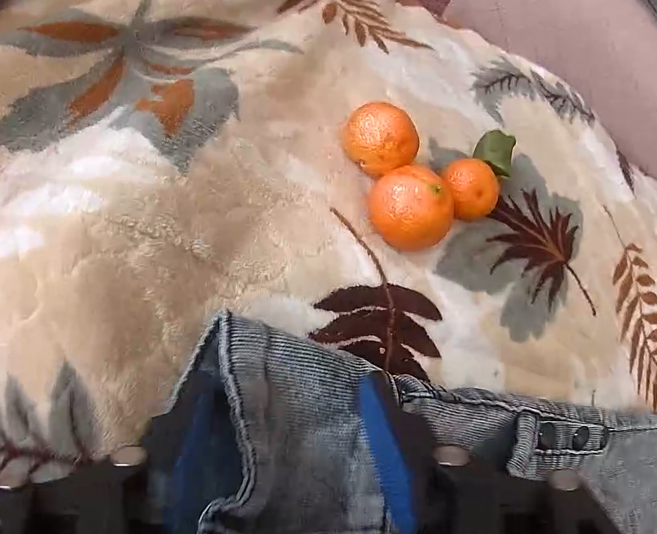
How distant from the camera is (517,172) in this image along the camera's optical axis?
25.2 centimetres

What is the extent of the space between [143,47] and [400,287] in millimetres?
170

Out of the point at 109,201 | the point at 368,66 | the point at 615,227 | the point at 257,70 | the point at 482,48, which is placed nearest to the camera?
the point at 109,201

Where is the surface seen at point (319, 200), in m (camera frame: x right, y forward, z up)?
(-0.004, 0.176, 0.030)

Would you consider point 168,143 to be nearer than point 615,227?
Yes

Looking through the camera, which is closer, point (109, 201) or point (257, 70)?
point (109, 201)

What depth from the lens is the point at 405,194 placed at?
0.171 metres

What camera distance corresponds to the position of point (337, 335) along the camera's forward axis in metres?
0.158

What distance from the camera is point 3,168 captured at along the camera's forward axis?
0.389 feet

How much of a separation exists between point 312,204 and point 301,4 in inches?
6.09

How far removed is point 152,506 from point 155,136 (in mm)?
122

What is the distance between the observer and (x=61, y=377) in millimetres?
101

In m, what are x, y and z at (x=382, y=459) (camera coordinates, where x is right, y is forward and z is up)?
(0.013, 0.083, -0.044)

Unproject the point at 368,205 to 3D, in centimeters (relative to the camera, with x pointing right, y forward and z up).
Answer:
(1.9, 18.3, 2.9)

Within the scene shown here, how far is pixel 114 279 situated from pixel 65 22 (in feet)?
0.455

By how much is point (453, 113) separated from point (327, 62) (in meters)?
0.095

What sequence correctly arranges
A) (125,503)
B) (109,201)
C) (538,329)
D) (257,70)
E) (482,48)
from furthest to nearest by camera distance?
(482,48), (538,329), (257,70), (109,201), (125,503)

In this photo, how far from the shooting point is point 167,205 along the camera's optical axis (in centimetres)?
12.7

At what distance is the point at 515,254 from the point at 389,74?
140mm

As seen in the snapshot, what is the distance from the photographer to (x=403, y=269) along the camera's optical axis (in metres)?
0.182

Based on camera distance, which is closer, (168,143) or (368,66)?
(168,143)

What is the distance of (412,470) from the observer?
72 mm

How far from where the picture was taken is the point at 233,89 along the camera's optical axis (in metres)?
0.162
